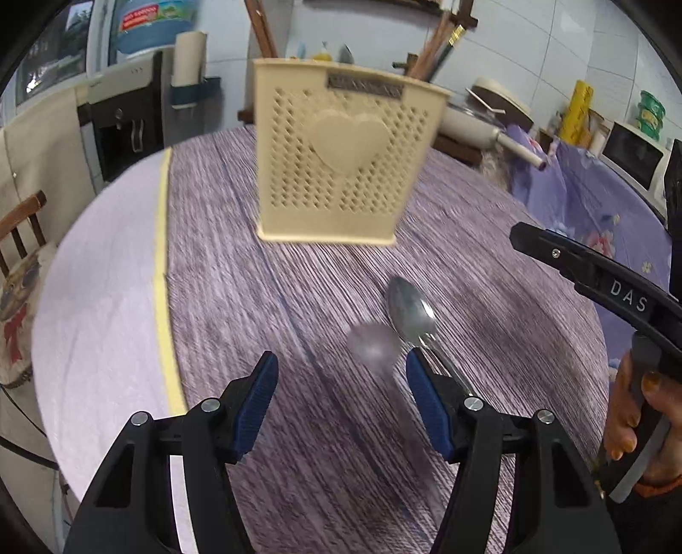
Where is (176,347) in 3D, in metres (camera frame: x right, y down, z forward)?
(-0.110, 0.041, 0.145)

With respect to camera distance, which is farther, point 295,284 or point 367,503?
point 295,284

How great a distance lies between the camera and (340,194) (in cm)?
20.3

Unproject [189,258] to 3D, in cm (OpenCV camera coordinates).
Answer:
(-13.2, -2.4, 19.9)

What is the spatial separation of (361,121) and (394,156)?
0.129 ft

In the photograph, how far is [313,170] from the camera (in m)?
0.183

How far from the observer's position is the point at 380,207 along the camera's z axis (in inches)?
8.57

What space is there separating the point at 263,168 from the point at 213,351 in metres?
0.135

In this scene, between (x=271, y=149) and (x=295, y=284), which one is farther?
(x=295, y=284)

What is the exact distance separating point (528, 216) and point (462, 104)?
1.714 ft

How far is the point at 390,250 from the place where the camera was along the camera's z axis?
0.810 feet

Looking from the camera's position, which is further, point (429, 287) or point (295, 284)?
point (429, 287)

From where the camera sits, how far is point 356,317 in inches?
7.42

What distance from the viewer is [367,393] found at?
150mm

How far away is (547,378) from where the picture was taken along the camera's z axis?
171mm

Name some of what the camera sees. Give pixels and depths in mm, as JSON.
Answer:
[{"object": "purple striped tablecloth", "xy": [264, 298], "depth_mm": 186}, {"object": "cream perforated utensil holder", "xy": [341, 158], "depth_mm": 176}]

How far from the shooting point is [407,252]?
0.250 meters

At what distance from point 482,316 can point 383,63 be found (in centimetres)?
116.3
